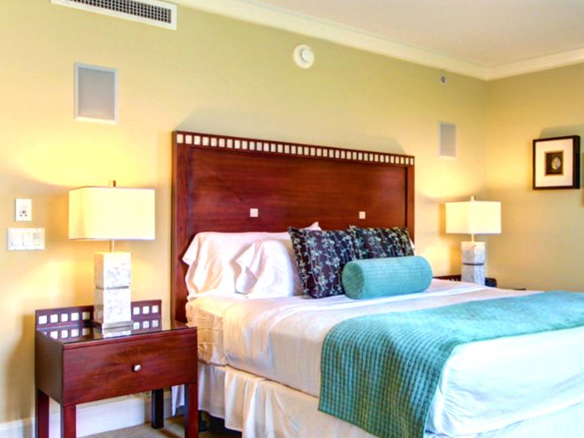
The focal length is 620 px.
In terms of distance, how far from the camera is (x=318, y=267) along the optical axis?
3.77 meters

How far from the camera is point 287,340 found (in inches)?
116

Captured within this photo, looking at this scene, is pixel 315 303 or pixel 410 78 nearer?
pixel 315 303

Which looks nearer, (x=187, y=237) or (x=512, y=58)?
(x=187, y=237)

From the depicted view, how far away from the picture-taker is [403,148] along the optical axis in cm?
513

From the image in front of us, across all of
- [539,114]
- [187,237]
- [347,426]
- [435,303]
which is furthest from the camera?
[539,114]

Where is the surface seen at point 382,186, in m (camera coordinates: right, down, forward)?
(0.75, -0.26, 4.93)

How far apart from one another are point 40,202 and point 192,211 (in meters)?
0.84

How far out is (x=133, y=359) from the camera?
3.19m

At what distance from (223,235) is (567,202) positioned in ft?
9.44

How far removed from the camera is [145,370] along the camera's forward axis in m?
3.22

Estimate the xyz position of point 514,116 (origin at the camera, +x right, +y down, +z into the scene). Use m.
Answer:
(2.03, -0.93, 5.39)

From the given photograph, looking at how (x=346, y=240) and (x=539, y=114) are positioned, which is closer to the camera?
(x=346, y=240)

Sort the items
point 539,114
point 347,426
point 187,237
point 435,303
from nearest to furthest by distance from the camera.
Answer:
1. point 347,426
2. point 435,303
3. point 187,237
4. point 539,114

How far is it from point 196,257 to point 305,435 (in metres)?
1.52

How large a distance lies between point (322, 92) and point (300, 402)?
8.44ft

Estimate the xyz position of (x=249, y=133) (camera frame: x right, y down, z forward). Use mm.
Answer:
(-264, -576, 4326)

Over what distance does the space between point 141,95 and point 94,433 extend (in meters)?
2.00

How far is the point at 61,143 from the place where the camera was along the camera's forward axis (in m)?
3.70

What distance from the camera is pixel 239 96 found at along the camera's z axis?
169 inches

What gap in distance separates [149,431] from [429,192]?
2.94 metres

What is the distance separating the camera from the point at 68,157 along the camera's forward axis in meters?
3.72

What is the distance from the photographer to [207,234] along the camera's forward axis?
400cm
